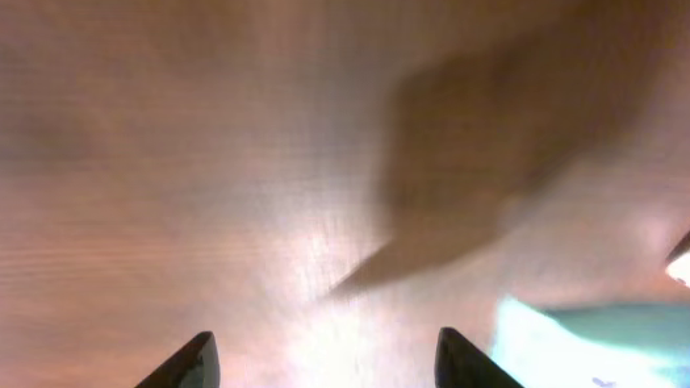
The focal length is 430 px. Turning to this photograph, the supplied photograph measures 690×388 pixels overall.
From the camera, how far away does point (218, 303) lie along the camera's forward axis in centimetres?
14.5

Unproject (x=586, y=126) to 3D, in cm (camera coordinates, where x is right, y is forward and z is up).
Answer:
(10.3, 18.6, 2.9)

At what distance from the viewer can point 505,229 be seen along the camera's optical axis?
0.648ft

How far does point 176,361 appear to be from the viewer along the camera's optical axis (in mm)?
76

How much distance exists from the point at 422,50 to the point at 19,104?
106 millimetres

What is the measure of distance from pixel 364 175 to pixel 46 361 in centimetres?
11.6

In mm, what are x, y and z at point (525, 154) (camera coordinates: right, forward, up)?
(73, 177, 16)

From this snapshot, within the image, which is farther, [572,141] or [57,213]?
[572,141]

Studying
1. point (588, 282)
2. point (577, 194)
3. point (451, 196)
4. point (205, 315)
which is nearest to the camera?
point (205, 315)

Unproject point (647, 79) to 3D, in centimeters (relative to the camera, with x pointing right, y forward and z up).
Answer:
(13.0, 18.7, 4.9)

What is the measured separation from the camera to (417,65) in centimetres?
13.3

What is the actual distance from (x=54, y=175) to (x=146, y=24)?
44 mm

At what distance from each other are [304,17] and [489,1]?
0.06 m

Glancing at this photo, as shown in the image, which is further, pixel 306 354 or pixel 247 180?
pixel 306 354

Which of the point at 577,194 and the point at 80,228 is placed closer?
the point at 80,228

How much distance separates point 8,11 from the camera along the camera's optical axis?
8.3 cm

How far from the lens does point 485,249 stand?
0.652ft

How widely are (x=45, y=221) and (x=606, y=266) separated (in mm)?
288

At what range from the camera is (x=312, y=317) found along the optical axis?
0.17m

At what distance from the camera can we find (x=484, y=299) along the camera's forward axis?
0.22 meters

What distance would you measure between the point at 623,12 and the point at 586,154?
60mm

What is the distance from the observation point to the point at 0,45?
0.280ft

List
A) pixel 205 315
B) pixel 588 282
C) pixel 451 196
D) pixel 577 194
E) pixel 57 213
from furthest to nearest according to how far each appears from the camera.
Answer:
pixel 588 282, pixel 577 194, pixel 451 196, pixel 205 315, pixel 57 213
